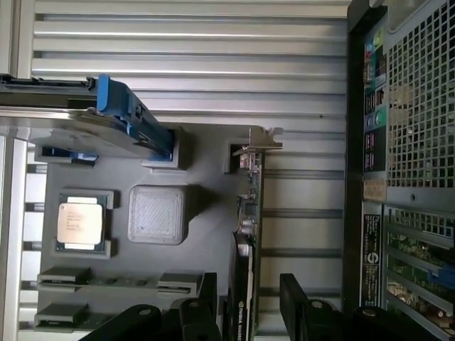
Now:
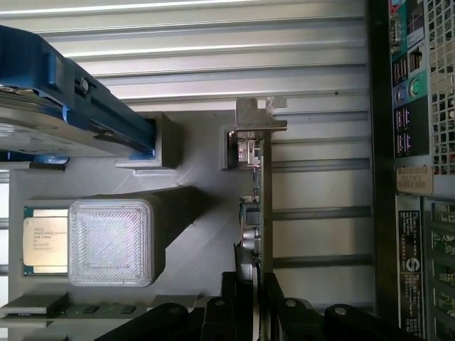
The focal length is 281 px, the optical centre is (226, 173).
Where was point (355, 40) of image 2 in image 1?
[339, 74]
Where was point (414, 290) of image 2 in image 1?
[373, 279]
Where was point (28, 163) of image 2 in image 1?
[70, 159]
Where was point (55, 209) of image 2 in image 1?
[86, 197]
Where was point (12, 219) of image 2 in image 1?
[48, 203]
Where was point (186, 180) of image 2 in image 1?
[194, 180]
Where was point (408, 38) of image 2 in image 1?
[376, 80]
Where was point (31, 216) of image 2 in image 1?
[65, 202]
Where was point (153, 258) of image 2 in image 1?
[183, 227]
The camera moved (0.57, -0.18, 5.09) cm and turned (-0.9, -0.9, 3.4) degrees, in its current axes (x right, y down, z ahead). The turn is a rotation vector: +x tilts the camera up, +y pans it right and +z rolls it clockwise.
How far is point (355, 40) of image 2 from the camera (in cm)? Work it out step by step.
Same point in image 1: (339, 74)
Lens distortion: small
Corrected for the turn = (339, 74) rotated by (0.9, 0.9, -3.4) degrees = (339, 62)
Disparity in y = 62 - 40 = 22 px
Pixels from centre = 62 - 173 = -111 px
Depth = (focal length · move down - pixels from centre · move ahead) / disparity = (281 · (-0.18) - (-111) · 5.09) / 22 = (-50.58 - (-564.99)) / 22 = 514.41 / 22 = 23.4 cm
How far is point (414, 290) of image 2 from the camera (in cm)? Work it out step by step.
Same point in image 1: (373, 279)
Lens distortion: small
Corrected for the turn = (373, 279) rotated by (0.9, 0.9, -3.4) degrees = (384, 266)
Disparity in x = 384 - 414 = -30 px
Pixels from centre = 384 - 226 = 158 px
Depth = (focal length · move right - pixels from centre · move ahead) / disparity = (281 · 0.57 - 158 · 5.09) / (-30) = (160.17 - 804.22) / (-30) = -644.05 / (-30) = 21.5 cm
